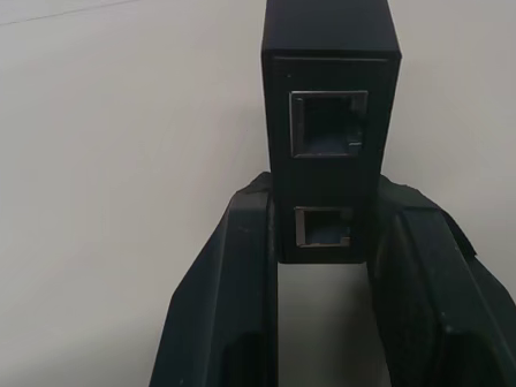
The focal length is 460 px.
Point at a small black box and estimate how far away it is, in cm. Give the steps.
Pixel: (332, 55)
Opposite edges: (265, 92), (394, 92)
Span in pixels = 394 - 265 = 129 px
Physical span ≈ 2.1 cm
Depth = focal length * physical span / span in pixels = 460 * 2.1 / 129 = 7.5 cm
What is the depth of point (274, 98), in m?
0.074
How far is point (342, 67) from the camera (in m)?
0.071
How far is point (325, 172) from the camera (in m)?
0.082
